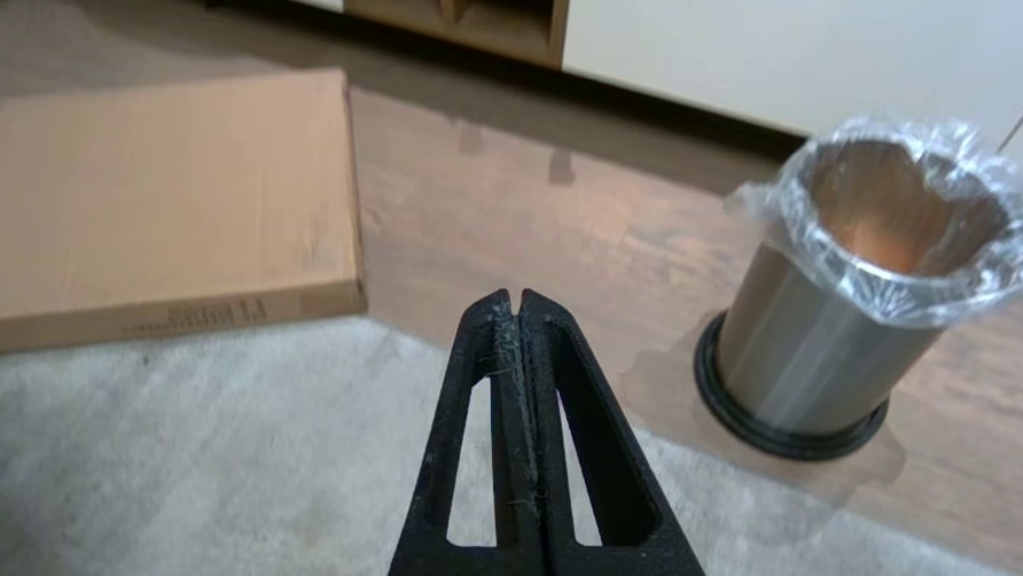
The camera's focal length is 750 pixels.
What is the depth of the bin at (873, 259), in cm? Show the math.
Physical size: about 38.6 cm
Edges: (701, 394), (1002, 159)
Size in the image = sqrt((1002 - 701)^2 + (394 - 159)^2) = 382 px
Depth = focal length * physical size / size in the image = 750 * 38.6 / 382 = 75.8 cm
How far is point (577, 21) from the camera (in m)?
1.068
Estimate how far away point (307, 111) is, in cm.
114.6
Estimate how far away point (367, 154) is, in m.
1.210
